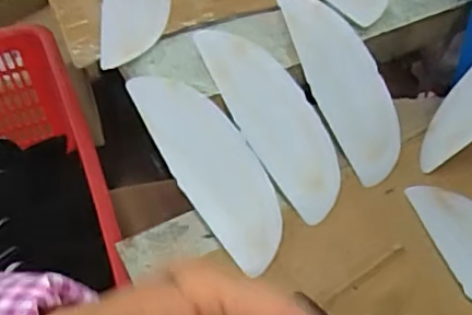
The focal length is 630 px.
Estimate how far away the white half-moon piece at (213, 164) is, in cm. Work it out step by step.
Endpoints: (135, 76), (266, 268)
Actual size: about 21.4 cm
Apparent size = sqrt((266 - 135)^2 + (268 - 76)^2) = 232 px
Distance = focal length * actual size / apparent size = 630 * 21.4 / 232 = 58.1 cm
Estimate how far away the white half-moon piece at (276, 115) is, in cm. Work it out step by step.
Endpoints: (206, 29), (326, 215)
Actual size: about 21.3 cm
Apparent size = sqrt((326 - 206)^2 + (215 - 29)^2) = 221 px
Distance = focal length * actual size / apparent size = 630 * 21.3 / 221 = 60.7 cm
